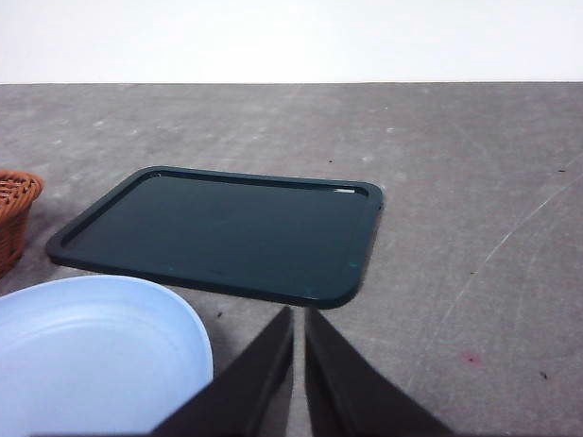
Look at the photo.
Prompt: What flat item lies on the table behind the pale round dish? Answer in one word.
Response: Tray

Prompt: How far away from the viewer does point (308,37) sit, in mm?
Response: 691mm.

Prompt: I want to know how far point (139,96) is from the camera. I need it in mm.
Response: 742mm.

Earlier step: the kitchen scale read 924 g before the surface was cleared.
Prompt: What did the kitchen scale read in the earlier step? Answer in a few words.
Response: 924 g

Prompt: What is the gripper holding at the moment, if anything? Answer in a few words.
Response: Nothing

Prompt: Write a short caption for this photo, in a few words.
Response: Tabletop with kitchenware near a robot gripper

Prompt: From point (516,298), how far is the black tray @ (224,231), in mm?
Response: 225mm.

